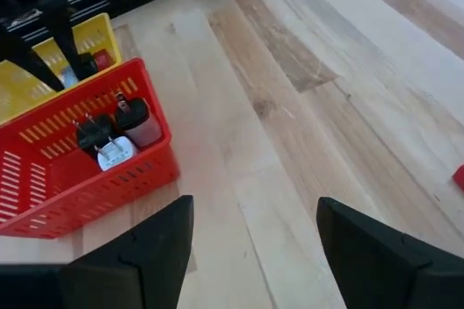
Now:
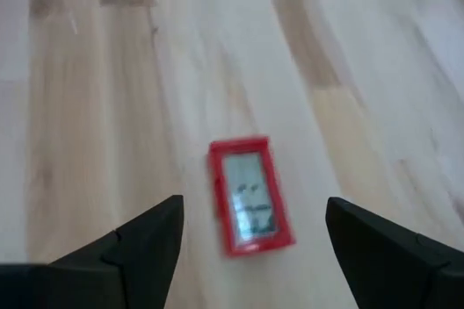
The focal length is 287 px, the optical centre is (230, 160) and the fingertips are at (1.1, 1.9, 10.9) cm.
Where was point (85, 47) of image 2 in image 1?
[305, 125]
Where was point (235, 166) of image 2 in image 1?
out of view
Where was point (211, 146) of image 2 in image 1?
[461, 168]
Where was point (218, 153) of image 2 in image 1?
out of view
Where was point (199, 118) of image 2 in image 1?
[425, 150]
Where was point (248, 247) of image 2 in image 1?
out of view
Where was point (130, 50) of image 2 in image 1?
[338, 116]
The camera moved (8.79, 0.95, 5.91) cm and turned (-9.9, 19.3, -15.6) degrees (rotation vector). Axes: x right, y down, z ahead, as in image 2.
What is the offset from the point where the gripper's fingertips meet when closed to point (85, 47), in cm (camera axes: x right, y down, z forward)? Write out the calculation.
Same point in image 1: (305, 125)
Lens distortion: small
Without the rotation = (305, 125) rotated by (9.9, -19.3, 15.6) degrees = (222, 84)
Parallax in x = 222 - 85 = 137 px
Pixels from centre = 222 - 230 = -8 px
Depth = (focal length · move right - pixels from centre · move ahead) / parallax = (287 · 8.79 - (-8) · 5.91) / 137 = (2522.73 - (-47.28)) / 137 = 2570.01 / 137 = 18.8 cm
Right of the camera = (x - centre x) · depth / focal length = (85 - 230) · 18.8 / 287 = -9.5 cm
Down from the camera = (y - centre y) · depth / focal length = (47 - 160) · 18.8 / 287 = -7.4 cm
From the fingertips = (right, down, depth) - fingertips = (-9.5, -7.4, 18.8) - (1.1, 1.9, 10.9) = (-10.6, -9.3, 7.9) cm
If I closed now, would that point be between the fingertips? no
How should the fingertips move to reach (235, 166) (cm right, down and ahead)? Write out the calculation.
Same point in image 1: out of view, so can't triangulate
Depth by eye ≈ 16.0 cm
Right of the camera = (x - centre x) · depth / focal length = (235 - 230) · 16.0 / 287 = 0.3 cm
Down from the camera = (y - centre y) · depth / focal length = (166 - 160) · 16.0 / 287 = 0.3 cm
From the fingertips = (right, down, depth) - fingertips = (0.3, 0.3, 16.0) - (1.1, 1.9, 10.9) = (-0.8, -1.6, 5.1) cm
If I closed now, would that point be between the fingertips? no
